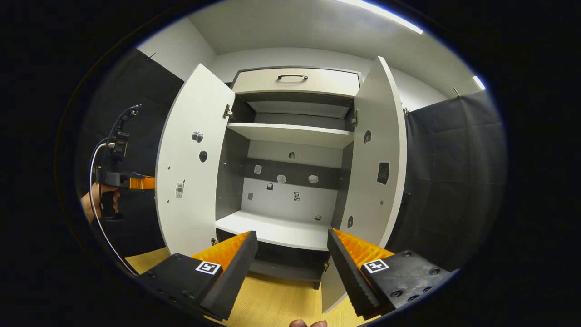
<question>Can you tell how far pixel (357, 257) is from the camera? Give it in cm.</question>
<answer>Close to 8.1 cm.</answer>
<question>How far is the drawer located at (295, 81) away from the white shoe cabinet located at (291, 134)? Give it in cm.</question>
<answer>About 22.7 cm apart.</answer>
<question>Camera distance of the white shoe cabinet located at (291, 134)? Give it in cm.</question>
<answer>Somewhere near 52.3 cm.</answer>
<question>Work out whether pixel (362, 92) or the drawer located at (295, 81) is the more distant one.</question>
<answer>The drawer located at (295, 81) is farther.</answer>
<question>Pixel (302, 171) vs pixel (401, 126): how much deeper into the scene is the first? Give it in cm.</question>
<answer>Depth difference is 55.6 cm.</answer>
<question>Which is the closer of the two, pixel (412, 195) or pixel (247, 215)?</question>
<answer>Pixel (247, 215), it seems.</answer>
